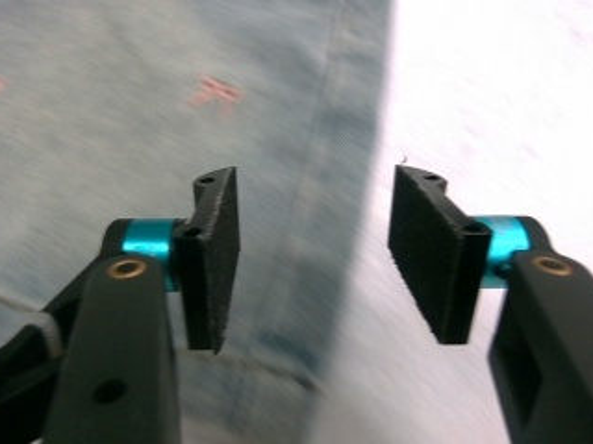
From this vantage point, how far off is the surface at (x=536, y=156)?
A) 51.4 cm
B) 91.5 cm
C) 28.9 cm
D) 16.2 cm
D
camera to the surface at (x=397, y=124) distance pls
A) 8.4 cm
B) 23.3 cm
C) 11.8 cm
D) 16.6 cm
D
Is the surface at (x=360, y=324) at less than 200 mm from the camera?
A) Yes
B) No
A
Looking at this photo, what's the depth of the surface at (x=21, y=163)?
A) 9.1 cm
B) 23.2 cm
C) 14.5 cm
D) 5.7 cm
C
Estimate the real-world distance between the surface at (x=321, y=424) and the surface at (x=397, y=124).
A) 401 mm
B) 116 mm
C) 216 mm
B
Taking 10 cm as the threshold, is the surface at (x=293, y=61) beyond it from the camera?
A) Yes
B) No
A
